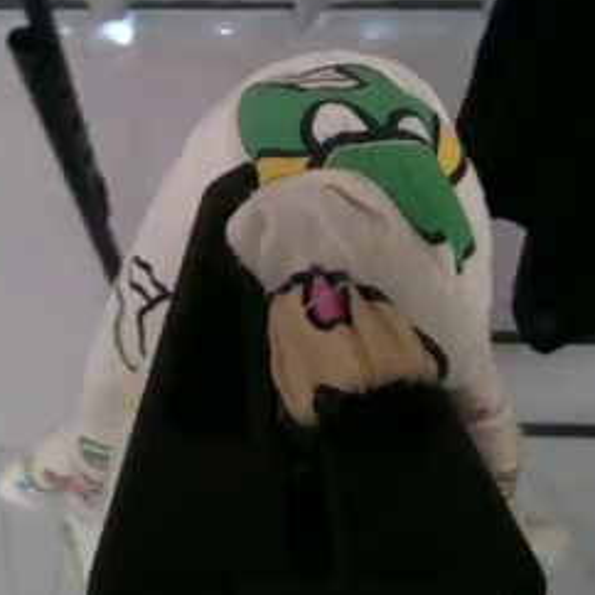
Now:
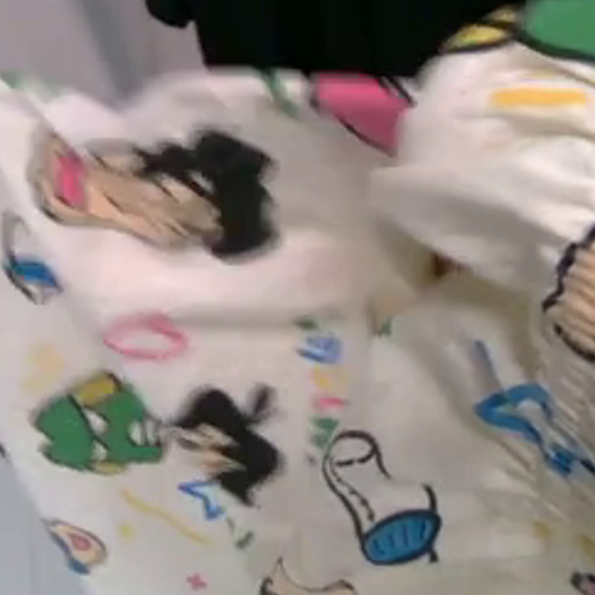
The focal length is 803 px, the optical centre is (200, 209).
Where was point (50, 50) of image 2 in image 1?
out of view
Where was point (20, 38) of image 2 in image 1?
out of view
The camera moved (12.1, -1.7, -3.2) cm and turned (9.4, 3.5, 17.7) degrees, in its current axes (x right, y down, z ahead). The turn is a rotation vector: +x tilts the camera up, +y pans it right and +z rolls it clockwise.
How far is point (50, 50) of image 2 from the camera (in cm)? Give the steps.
Match in image 1: out of view, so can't triangulate
Depth ~ 142.9 cm
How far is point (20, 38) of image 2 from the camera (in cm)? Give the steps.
Match in image 1: out of view, so can't triangulate
Depth ~ 138.7 cm
